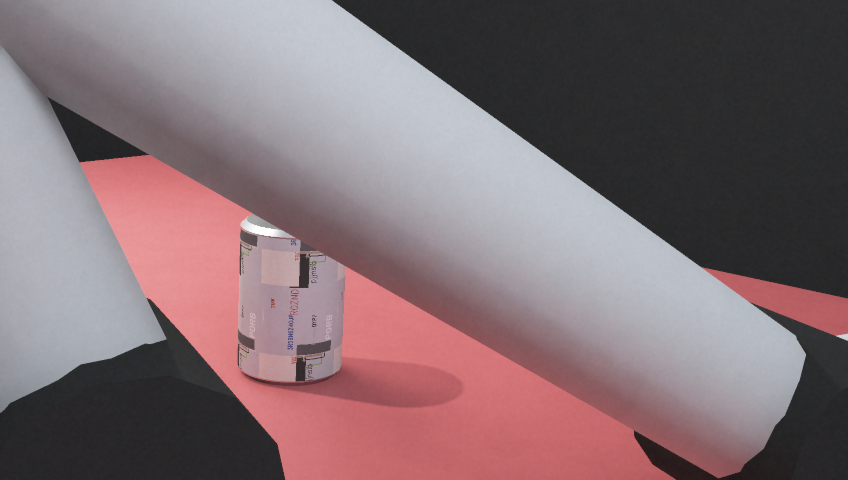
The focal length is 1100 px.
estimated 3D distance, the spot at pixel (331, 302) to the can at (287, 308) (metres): 0.03
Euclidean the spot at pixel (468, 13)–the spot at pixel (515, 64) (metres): 0.25
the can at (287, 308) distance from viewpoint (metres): 0.74
